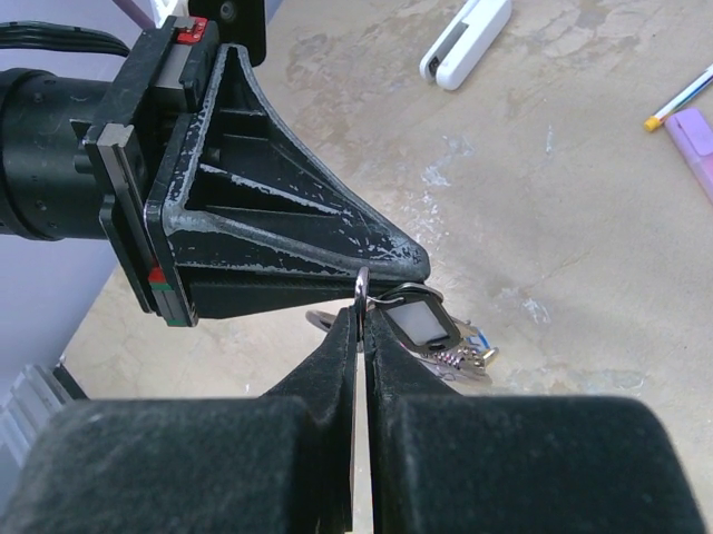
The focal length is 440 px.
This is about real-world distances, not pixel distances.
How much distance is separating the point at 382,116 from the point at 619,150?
0.761ft

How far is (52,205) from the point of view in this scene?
0.141m

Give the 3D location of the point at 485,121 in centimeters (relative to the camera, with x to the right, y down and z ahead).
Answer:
(11.6, -14.5, 41.8)

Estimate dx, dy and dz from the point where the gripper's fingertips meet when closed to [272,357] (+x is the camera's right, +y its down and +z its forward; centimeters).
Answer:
(-9.1, 6.9, 29.0)

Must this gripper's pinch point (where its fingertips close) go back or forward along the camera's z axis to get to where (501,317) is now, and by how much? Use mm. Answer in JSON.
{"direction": "forward", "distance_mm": 210}

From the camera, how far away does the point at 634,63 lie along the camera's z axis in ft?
1.228

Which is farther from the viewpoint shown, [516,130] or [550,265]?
[516,130]

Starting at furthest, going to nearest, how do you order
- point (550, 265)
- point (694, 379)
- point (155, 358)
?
point (155, 358) > point (550, 265) > point (694, 379)

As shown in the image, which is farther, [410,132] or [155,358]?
[155,358]

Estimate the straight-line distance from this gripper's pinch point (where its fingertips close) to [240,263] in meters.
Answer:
0.045

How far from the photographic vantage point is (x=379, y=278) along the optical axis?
0.468 feet

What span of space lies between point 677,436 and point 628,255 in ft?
0.431

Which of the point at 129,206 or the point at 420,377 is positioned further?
the point at 129,206

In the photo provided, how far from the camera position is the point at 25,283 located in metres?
0.531

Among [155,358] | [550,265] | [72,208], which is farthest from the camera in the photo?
[155,358]

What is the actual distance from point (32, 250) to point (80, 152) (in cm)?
52.5

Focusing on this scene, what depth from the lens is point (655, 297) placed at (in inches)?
12.52

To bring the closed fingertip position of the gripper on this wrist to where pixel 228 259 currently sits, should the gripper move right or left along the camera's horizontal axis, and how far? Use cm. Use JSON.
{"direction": "left", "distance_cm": 3.9}

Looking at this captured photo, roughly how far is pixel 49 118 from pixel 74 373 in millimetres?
535

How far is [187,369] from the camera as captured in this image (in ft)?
1.573

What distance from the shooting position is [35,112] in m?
0.135

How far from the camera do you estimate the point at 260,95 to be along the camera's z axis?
0.164 m

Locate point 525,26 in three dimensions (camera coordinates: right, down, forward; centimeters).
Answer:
(16.0, -24.5, 42.9)

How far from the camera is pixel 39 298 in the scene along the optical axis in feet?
1.815

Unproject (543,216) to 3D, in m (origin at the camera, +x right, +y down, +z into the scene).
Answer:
(0.152, -0.048, 0.369)

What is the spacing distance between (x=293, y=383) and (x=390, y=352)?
2.7cm

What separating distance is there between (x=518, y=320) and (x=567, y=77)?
23.0 cm
